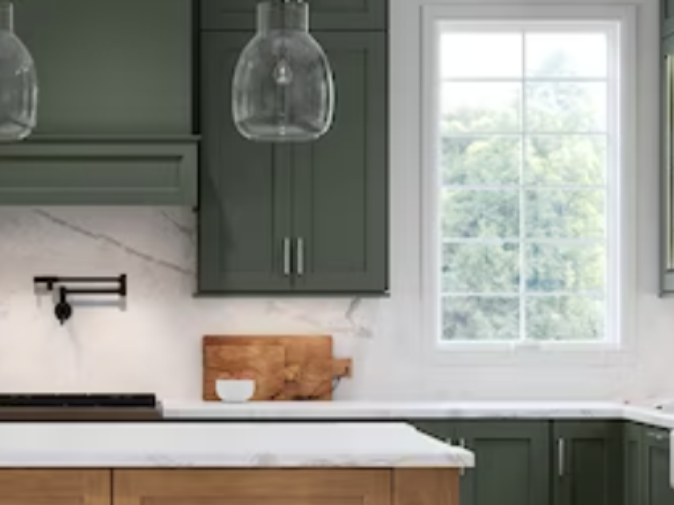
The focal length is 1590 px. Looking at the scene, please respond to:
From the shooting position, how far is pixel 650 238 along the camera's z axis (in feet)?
22.2

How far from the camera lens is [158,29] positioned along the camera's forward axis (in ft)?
20.2

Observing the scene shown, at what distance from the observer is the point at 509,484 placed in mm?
6097

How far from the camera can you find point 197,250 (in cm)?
640

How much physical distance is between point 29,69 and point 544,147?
3.37 m

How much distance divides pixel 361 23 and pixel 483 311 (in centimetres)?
131

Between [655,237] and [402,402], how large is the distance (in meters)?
1.28

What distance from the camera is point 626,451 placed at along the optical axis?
6.09 metres

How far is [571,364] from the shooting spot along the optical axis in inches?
266

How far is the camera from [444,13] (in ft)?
22.1

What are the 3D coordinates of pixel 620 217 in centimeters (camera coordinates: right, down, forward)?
(116, -14, 678)

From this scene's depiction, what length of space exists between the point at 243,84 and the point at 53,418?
2.33m

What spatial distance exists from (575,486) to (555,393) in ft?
2.21

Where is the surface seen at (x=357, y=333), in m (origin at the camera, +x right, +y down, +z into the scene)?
(0.08, 0.34, 6.65)

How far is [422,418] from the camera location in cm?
605

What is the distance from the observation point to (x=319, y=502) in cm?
399

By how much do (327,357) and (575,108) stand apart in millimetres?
1481

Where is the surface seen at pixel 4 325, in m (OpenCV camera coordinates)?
(-1.38, 0.30, 6.49)
